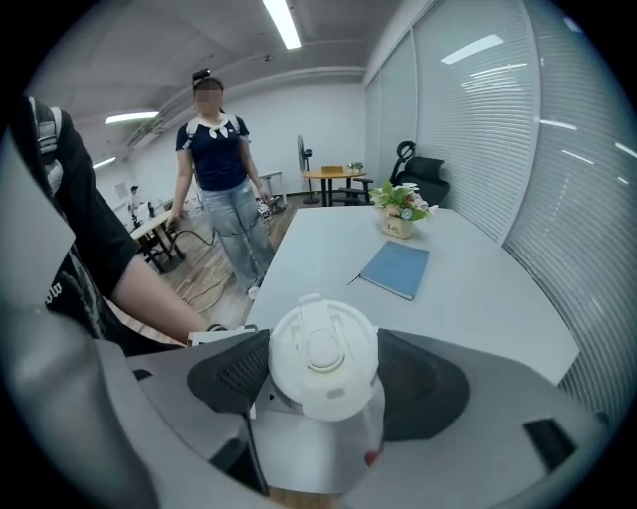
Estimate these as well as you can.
Looking through the camera, the white lid seen at (323, 357) is about 7.6 centimetres away.
The depth at the point at (420, 302) is 31.7 centimetres.
Comparing the point at (184, 212) and the point at (364, 132), the smaller distance from the camera belongs to the point at (364, 132).
